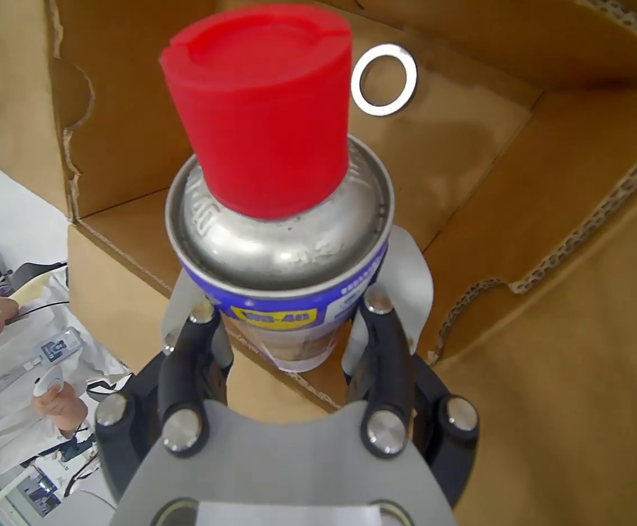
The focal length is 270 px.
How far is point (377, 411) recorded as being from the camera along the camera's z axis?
64 millimetres

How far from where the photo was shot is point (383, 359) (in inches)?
2.98

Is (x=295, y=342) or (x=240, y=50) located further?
(x=295, y=342)

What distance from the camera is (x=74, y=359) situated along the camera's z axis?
0.710 metres

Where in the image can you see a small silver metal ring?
(385, 78)

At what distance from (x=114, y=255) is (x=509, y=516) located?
29.5 cm

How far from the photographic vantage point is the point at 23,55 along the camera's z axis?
142 millimetres

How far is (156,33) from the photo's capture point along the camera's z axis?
0.626 feet

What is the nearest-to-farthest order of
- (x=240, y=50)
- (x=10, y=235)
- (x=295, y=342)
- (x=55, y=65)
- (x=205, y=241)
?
1. (x=240, y=50)
2. (x=205, y=241)
3. (x=295, y=342)
4. (x=55, y=65)
5. (x=10, y=235)

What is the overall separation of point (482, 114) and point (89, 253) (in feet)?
1.153

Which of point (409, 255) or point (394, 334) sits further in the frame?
point (409, 255)

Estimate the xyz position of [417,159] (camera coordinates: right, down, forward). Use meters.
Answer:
(0.084, -0.088, 0.229)

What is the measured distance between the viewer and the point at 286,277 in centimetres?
6.7

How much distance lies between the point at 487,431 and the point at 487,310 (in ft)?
0.161

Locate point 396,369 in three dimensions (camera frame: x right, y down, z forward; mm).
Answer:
(20, 28, 73)

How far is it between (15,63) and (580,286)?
0.344 metres

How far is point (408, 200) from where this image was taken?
0.821ft

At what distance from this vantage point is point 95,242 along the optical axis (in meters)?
0.219
